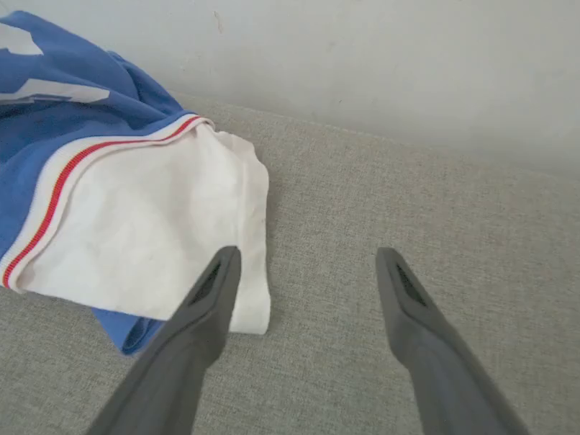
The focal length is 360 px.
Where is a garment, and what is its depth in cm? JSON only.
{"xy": [14, 121], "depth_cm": 18.3}
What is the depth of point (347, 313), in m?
0.186
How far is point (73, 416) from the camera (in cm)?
15.7
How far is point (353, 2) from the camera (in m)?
0.269
